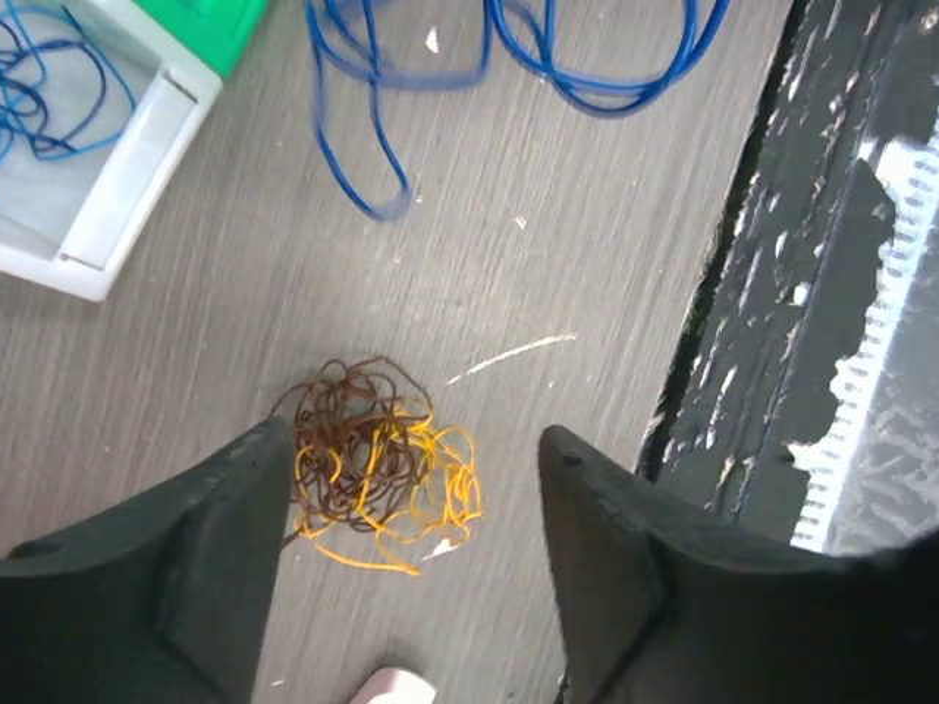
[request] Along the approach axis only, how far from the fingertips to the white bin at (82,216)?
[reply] 5.6 inches
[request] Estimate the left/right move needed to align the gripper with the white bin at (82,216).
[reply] left by 5.8 inches
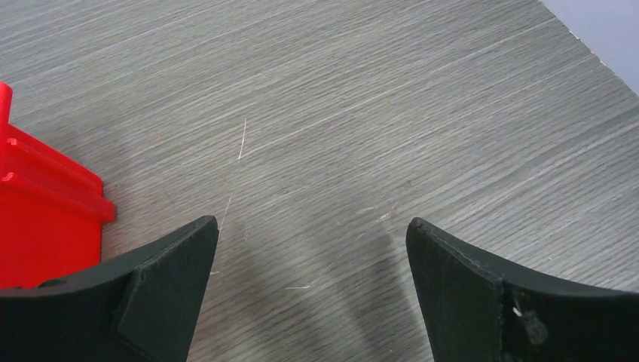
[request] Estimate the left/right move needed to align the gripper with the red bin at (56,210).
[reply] left by 4.4 inches
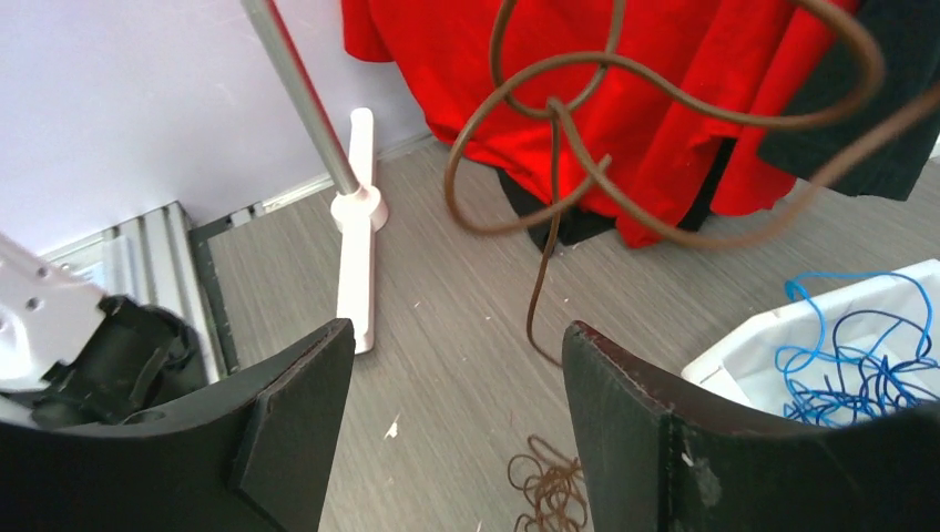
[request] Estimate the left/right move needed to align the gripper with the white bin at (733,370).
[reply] right by 8.0 inches
